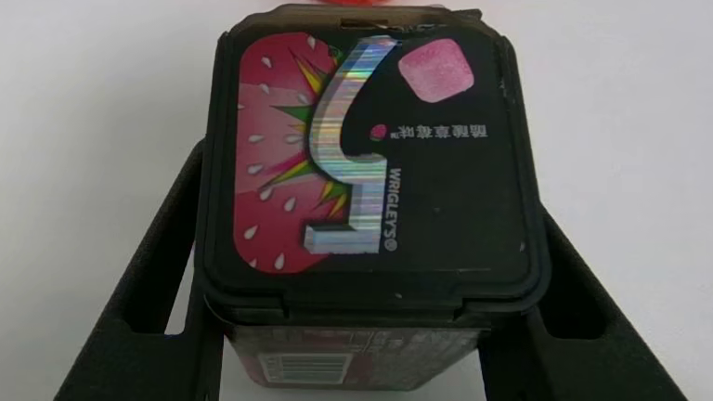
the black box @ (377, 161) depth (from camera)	9 centimetres.
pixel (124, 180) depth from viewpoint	16 centimetres.
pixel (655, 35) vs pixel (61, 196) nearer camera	Pixel (61, 196).
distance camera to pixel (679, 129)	18 centimetres.
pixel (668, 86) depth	18 centimetres.
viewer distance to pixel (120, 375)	8 centimetres.
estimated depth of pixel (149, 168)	16 centimetres.
